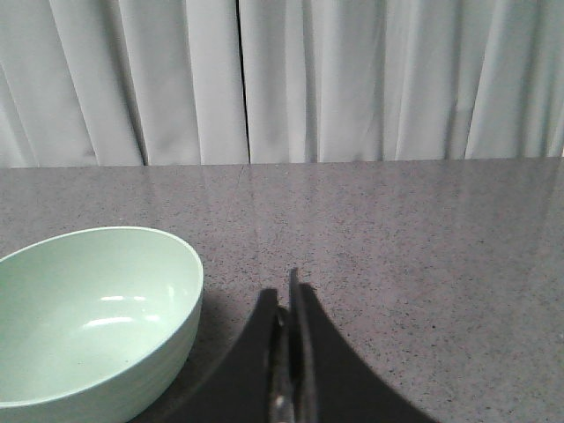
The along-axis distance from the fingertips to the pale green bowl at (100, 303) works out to 26.8 cm.
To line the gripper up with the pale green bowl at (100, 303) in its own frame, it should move 18.1 cm to the left and 17.4 cm down.
